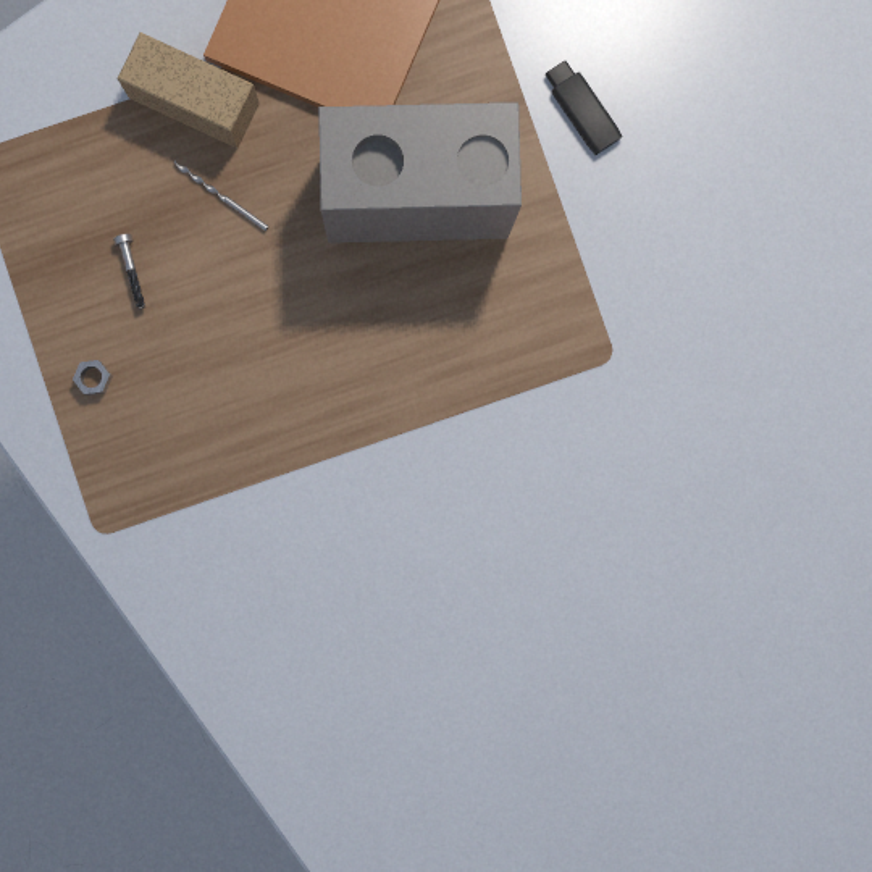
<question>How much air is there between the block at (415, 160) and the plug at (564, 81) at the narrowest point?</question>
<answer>about 3.4 cm</answer>
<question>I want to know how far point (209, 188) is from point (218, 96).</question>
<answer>about 5.0 cm</answer>
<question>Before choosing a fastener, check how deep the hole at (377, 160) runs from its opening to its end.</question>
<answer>about 1.0 cm</answer>
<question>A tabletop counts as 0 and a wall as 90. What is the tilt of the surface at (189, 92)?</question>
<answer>about 0°</answer>
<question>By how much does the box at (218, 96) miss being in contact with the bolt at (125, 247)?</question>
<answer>about 6.3 cm</answer>
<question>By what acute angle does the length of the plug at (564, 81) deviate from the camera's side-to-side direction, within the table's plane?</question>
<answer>about 56°</answer>
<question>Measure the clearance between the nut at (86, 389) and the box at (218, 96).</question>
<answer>about 12.7 cm</answer>
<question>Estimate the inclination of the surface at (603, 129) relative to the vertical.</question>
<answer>about 89°</answer>
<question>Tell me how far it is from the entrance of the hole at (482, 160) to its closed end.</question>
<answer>about 0.4 cm</answer>
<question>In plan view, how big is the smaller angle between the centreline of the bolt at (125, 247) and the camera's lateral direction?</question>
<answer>about 74°</answer>
